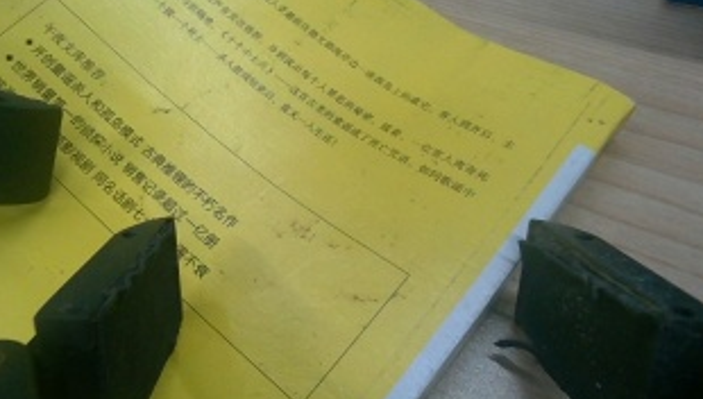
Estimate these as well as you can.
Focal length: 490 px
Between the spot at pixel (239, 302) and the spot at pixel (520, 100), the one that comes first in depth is the spot at pixel (239, 302).
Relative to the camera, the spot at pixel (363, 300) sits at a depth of 9.1 centimeters.
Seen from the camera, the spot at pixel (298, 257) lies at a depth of 9.3 centimeters.
